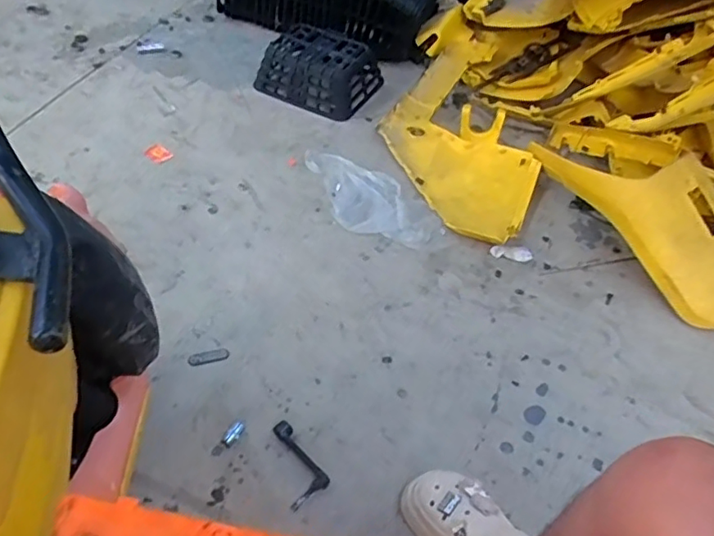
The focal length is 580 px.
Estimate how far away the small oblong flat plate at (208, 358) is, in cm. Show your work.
Edge pixels: (187, 361), (229, 352)
Real size: about 7.7 cm
Apparent size = sqrt((229 - 187)^2 + (361 - 352)^2) = 43 px
Distance from the camera = focal length * real size / apparent size = 580 * 7.7 / 43 = 103.9 cm
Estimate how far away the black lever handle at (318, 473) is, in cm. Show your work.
Edge pixels: (277, 423), (325, 489)
Real size: about 12.7 cm
Apparent size = sqrt((325 - 277)^2 + (489 - 423)^2) = 82 px
Distance from the camera = focal length * real size / apparent size = 580 * 12.7 / 82 = 89.8 cm
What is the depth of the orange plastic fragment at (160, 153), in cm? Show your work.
Edge pixels: (149, 147), (167, 161)
Real size: about 5.4 cm
Apparent size = sqrt((167 - 149)^2 + (161 - 147)^2) = 23 px
Distance from the camera = focal length * real size / apparent size = 580 * 5.4 / 23 = 136.2 cm
